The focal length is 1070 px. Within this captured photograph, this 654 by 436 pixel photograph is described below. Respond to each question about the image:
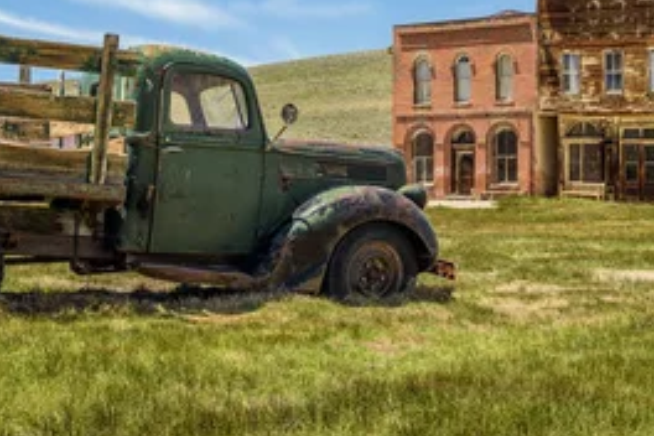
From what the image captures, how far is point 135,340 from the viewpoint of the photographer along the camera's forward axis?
773cm

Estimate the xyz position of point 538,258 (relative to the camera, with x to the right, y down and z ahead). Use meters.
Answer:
(3.22, 0.61, 16.19)

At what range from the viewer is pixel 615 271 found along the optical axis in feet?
46.8

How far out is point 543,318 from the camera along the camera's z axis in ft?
31.4

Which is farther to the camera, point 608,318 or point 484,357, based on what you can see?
point 608,318

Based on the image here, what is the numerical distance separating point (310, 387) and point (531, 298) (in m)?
5.20

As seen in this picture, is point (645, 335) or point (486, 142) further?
point (486, 142)

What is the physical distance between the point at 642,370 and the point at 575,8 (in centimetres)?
3404

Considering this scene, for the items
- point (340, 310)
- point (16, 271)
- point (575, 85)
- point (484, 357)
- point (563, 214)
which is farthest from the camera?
point (575, 85)

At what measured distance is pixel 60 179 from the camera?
9.37 metres

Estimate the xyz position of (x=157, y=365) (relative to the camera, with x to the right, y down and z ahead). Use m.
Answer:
(-1.05, 0.91, 6.81)

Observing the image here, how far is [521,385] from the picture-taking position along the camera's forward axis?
21.1ft

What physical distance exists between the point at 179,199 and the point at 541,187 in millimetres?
31362

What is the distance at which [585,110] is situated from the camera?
1541 inches

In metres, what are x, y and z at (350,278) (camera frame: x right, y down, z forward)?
(0.23, 0.57, 10.21)

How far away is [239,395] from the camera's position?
6091 mm

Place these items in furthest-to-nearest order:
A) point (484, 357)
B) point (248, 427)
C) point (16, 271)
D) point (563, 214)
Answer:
point (563, 214) → point (16, 271) → point (484, 357) → point (248, 427)

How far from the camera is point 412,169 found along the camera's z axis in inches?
1673

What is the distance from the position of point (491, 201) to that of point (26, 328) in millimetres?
30989

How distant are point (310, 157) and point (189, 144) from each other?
1.38 m

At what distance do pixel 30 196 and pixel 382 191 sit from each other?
127 inches

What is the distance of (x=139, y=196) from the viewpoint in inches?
380

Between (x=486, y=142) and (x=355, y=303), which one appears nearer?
(x=355, y=303)
